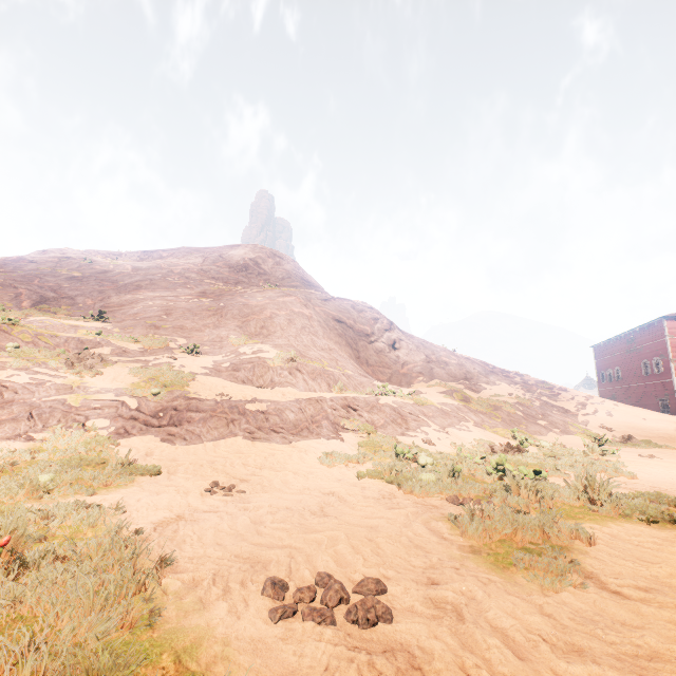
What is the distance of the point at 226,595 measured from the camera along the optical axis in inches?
91.0

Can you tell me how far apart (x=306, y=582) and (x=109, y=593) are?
1292 millimetres

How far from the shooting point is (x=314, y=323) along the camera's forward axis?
21062 millimetres

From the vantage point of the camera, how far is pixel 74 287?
22109mm

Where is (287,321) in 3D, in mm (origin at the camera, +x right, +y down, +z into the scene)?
(-2922, -954, 19688)

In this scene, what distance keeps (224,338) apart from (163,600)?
1499 centimetres

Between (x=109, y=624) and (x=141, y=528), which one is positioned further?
(x=141, y=528)

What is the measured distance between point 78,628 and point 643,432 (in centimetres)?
2437

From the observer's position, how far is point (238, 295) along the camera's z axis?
22.8m

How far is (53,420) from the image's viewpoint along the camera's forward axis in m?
7.50

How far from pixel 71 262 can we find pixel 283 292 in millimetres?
19335

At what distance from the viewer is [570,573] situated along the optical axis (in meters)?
2.66

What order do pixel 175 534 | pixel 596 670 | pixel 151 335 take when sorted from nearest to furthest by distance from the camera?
pixel 596 670, pixel 175 534, pixel 151 335

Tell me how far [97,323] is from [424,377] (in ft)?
61.5

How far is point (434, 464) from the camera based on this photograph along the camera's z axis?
7.81 meters

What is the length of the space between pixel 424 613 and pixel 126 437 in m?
7.55

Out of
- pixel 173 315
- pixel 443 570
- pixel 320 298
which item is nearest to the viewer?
pixel 443 570

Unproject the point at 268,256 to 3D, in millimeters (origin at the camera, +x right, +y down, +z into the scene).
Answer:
(-8168, -9665, 39906)

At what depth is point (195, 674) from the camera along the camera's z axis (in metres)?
1.62

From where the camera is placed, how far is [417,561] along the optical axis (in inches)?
116

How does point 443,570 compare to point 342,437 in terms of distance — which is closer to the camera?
point 443,570

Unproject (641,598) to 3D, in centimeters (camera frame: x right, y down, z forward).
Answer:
(222, 190, 247)

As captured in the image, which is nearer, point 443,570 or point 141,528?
point 443,570
